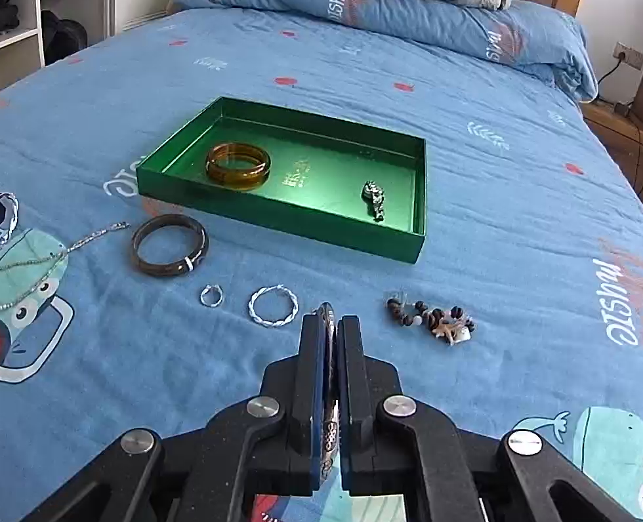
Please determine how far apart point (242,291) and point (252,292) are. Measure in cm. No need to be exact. 1 centimetre
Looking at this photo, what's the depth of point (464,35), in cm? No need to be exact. 111 centimetres
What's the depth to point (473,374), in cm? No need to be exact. 30 centimetres
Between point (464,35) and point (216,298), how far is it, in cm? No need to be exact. 122 centimetres
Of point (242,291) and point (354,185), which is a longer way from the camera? Point (354,185)
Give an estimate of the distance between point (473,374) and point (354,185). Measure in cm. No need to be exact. 26 centimetres
